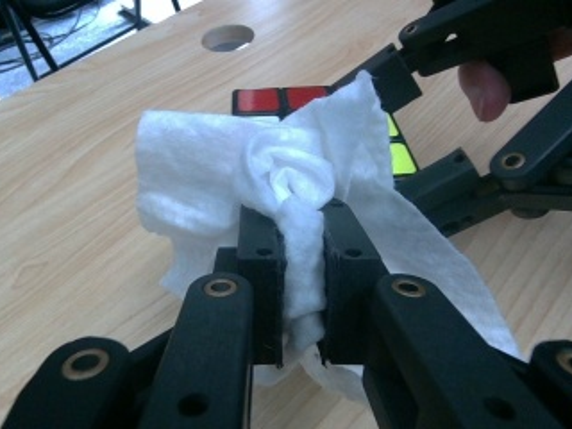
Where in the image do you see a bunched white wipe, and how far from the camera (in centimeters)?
(270, 190), 9.1 centimeters

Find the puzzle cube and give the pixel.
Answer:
[306,99]

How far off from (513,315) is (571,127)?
12.1 centimetres

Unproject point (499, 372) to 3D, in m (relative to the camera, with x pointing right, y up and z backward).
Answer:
(0.028, -0.021, -0.053)

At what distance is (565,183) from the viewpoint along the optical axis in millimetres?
98

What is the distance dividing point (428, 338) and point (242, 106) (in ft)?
0.346

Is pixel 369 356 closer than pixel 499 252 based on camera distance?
Yes

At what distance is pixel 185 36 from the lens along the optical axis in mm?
363

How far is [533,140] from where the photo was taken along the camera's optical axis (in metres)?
0.097

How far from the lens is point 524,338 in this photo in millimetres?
180

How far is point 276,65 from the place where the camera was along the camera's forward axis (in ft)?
1.064

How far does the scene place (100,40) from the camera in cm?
155.9

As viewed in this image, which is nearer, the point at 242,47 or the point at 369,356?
the point at 369,356

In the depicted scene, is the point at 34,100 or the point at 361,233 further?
the point at 34,100

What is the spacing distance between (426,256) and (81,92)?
0.321 m

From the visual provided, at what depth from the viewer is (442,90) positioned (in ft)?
0.961

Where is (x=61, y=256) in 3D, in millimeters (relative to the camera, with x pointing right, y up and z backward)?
(-130, -24, -215)

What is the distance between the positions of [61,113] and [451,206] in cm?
30.6

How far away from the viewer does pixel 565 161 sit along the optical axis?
97 millimetres
